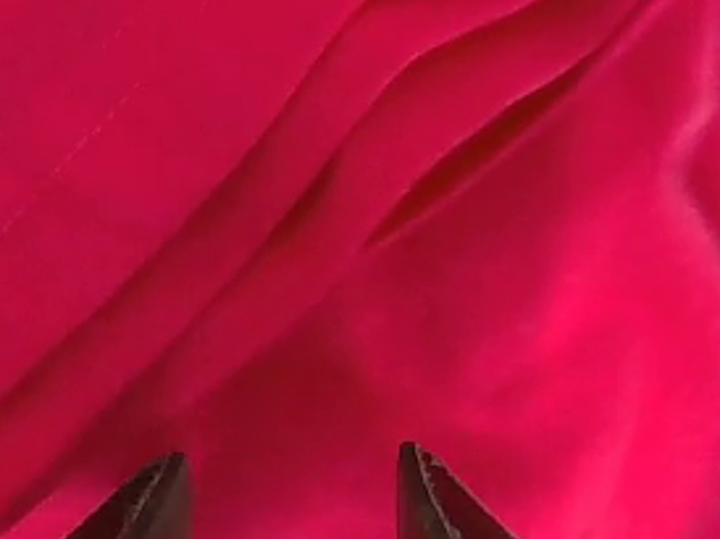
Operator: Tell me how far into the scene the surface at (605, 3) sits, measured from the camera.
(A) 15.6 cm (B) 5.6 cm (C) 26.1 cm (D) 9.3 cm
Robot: (A)
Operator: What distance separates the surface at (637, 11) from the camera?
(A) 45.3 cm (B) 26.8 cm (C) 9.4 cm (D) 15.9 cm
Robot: (D)
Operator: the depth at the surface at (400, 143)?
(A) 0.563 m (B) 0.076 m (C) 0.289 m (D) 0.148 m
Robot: (D)
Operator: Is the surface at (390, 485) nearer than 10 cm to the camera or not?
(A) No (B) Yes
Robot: (A)
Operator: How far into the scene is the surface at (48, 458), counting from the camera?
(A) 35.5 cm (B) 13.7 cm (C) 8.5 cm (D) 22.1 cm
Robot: (B)
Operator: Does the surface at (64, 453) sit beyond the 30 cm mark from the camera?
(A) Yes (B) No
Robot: (B)
